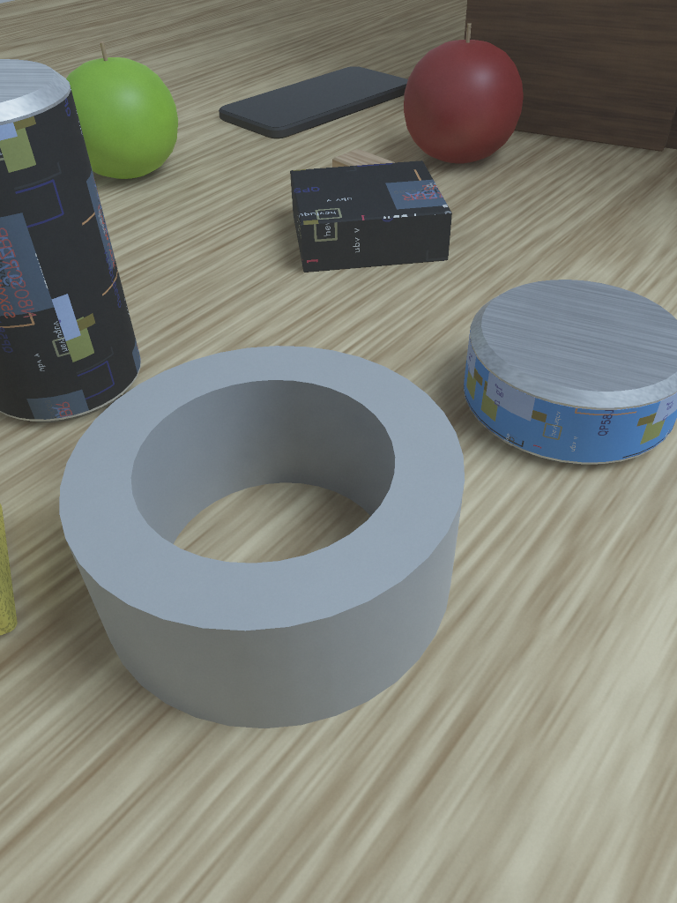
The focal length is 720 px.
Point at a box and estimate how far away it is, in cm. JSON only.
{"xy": [369, 216], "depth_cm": 36.9}
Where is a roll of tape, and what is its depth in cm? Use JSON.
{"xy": [277, 612], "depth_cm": 16.9}
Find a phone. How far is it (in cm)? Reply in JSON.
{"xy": [313, 101], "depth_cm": 56.9}
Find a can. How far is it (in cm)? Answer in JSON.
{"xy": [574, 371], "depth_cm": 25.6}
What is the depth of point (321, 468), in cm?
25.9
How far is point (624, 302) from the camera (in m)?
0.29
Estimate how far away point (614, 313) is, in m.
0.28
